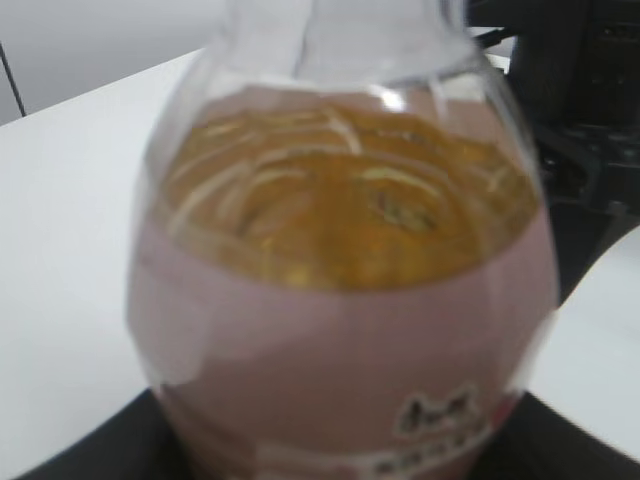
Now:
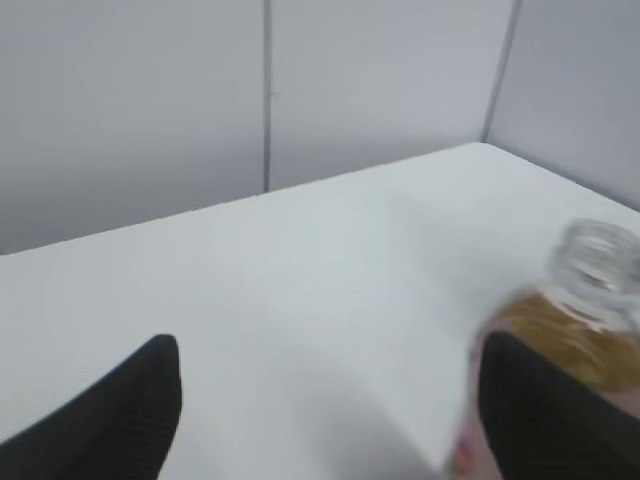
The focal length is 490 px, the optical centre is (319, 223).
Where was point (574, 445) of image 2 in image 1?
on the gripper
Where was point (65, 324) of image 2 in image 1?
out of view
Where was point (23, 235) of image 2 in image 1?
out of view
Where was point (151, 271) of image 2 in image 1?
out of view
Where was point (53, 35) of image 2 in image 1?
out of view
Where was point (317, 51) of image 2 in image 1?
out of view
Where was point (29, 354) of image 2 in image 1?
out of view
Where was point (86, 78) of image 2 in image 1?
out of view
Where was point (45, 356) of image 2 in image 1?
out of view
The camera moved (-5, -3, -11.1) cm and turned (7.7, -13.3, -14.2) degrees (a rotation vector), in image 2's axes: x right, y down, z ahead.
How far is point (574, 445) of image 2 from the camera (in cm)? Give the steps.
Match in image 1: it moves with the camera, so can't triangulate
Depth by eye ≈ 8.0 cm
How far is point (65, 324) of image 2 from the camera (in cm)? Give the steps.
Match in image 1: out of view, so can't triangulate
Depth by eye ≈ 35.0 cm
